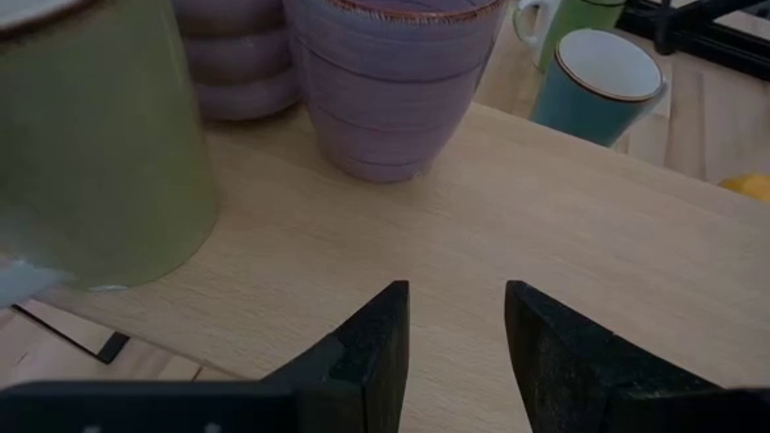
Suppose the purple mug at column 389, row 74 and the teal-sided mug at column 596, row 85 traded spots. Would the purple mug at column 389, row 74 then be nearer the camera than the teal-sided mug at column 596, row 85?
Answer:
no
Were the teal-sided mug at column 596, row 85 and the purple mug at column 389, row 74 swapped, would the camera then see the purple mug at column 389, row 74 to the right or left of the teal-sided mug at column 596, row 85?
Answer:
right
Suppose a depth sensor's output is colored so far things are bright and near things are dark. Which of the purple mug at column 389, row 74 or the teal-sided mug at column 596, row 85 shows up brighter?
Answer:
the teal-sided mug
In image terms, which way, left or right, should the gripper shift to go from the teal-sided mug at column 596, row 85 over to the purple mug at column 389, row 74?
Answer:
left
